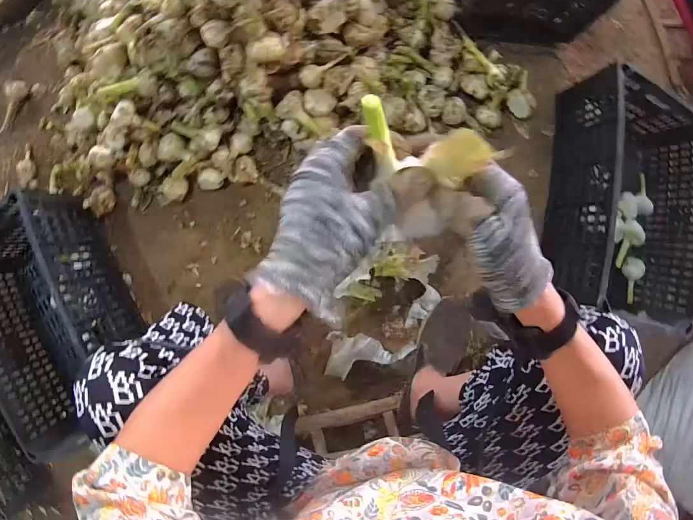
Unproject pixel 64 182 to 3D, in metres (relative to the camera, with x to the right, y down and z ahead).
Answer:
(-0.616, -0.182, 0.687)

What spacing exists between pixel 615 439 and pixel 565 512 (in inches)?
3.99

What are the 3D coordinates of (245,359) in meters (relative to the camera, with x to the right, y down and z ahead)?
(-0.070, 0.069, 0.259)

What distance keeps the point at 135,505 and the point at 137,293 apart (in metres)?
0.60

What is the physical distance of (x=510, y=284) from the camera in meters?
0.25

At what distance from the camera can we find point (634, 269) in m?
0.69

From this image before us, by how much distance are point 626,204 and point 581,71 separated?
332mm

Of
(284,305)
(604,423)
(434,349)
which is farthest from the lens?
(434,349)

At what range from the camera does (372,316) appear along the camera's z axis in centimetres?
71.9

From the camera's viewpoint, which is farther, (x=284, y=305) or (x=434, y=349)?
(x=434, y=349)

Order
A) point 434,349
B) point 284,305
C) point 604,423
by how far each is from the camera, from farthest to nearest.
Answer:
point 434,349 > point 604,423 > point 284,305

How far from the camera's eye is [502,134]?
2.396ft

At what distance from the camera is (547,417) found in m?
0.37

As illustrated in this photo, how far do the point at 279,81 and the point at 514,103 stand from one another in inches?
18.08

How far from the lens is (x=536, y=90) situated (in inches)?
28.69

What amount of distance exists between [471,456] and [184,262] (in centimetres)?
61.1

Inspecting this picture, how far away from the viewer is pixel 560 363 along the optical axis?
11.22 inches

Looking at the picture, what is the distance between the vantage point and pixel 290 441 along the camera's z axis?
472mm

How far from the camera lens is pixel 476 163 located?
236mm

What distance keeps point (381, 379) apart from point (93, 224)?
668mm

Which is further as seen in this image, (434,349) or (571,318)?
(434,349)

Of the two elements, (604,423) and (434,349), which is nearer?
(604,423)

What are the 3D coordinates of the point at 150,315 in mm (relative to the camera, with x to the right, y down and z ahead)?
(-403, 112, 729)
